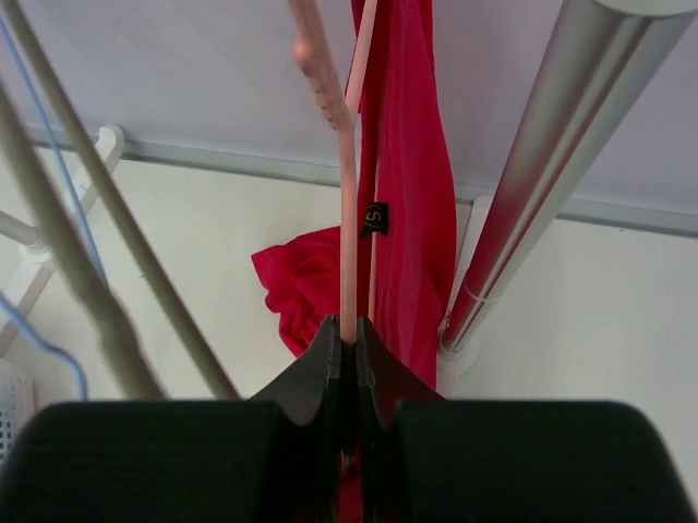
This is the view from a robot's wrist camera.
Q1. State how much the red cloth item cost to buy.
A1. Can't tell from the photo.

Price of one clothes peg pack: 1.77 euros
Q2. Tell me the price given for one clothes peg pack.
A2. One clothes peg pack costs 1.77 euros.

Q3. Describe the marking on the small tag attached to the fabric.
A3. The small black tag has yellowish lettering on it, which looks like an S.

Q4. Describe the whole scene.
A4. A piece of red fabric hangs over a pale pink rod, with a dark gripper in the foreground. Other rods, a shiny metal pole and a thin blue cord are around it. Behind them are a pale floor and a plain light wall.

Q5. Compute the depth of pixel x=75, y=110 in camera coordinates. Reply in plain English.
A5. From the lens, pixel x=75, y=110 is about 558 millimetres away.

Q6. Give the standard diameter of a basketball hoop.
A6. 18 inches (about 46 cm).

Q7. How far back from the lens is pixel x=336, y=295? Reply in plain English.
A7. The camera sees pixel x=336, y=295 at a depth of 471 millimetres.

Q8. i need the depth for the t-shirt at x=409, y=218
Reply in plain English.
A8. The distance from the camera to the t-shirt at x=409, y=218 is 184 millimetres.

